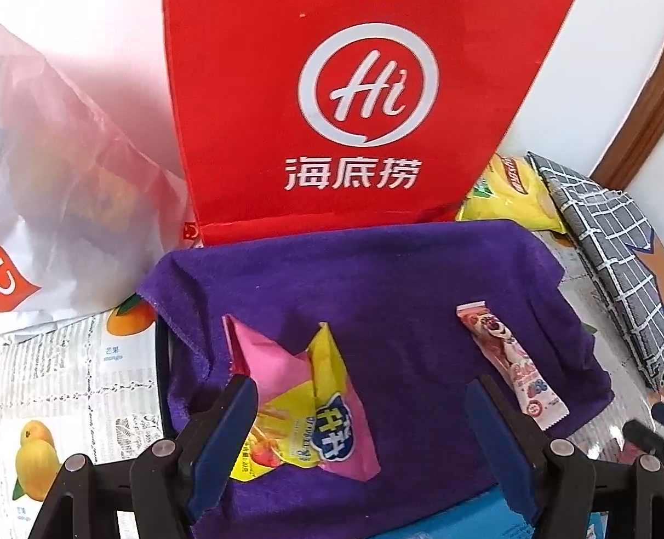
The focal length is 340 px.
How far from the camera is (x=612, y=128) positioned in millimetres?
411

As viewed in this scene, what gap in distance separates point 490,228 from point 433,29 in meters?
0.207

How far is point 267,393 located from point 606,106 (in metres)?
0.619

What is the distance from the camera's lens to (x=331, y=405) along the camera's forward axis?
0.515ft

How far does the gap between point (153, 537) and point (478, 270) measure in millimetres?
316

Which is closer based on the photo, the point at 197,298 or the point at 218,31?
the point at 218,31

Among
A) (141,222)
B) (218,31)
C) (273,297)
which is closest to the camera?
(218,31)

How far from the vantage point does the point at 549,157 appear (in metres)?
0.438

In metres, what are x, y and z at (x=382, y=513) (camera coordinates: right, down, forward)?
(0.026, 0.138, 0.153)

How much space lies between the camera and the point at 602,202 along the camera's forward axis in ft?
1.348

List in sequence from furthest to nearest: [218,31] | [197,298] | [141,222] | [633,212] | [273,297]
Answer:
[633,212] > [273,297] > [197,298] > [141,222] > [218,31]

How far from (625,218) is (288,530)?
2.006 ft

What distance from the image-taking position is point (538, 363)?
24.3cm

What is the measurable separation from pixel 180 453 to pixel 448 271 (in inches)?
10.72

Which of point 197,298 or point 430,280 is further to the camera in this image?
point 430,280

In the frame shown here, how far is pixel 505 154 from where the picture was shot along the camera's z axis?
0.410 m

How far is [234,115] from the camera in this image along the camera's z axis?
0.170m

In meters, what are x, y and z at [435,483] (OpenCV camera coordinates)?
(0.066, 0.140, 0.181)

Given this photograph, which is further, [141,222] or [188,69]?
[141,222]

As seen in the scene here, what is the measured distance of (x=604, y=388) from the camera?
20.3cm

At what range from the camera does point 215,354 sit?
0.224m

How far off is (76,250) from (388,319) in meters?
0.231

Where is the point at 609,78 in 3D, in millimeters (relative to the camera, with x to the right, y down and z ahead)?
(411, -308, 318)
